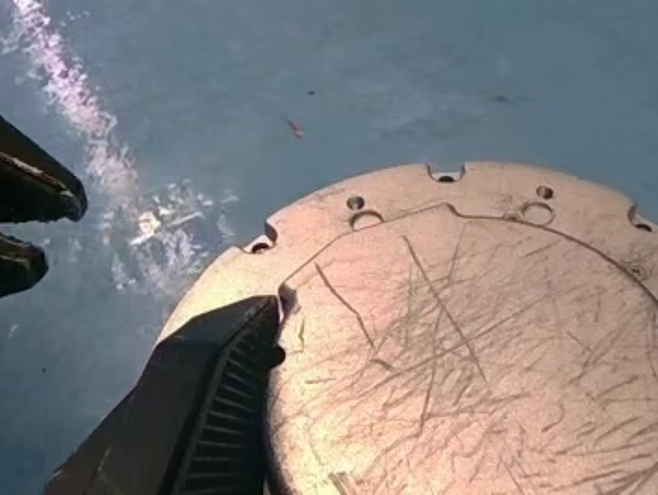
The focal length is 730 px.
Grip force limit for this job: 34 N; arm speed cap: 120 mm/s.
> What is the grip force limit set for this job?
The grip force limit is 34 N.
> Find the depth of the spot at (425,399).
9.0 cm.
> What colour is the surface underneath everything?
The surface is blue.
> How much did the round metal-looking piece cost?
I can't tell its price from the photo.
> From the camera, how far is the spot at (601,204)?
11.4 cm.
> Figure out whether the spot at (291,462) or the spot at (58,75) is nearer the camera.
The spot at (291,462).
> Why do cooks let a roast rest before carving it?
Resting lets the juices settle back through the meat, so less runs out when it is cut.
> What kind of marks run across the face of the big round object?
Many thin, dark scratches
